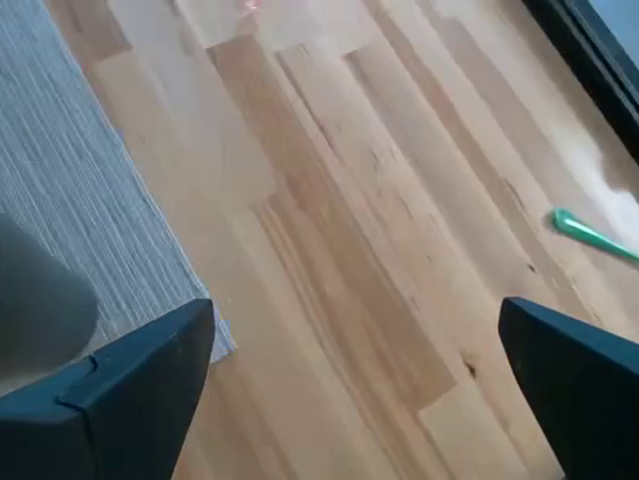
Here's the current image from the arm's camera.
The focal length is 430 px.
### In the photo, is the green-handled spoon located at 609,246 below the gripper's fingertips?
no

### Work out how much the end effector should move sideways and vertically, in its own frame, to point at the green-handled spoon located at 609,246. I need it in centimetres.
right by 21.1 centimetres, down by 6.4 centimetres

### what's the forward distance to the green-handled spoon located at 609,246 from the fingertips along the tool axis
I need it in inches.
8.5 inches

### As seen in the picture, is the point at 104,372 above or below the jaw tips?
below

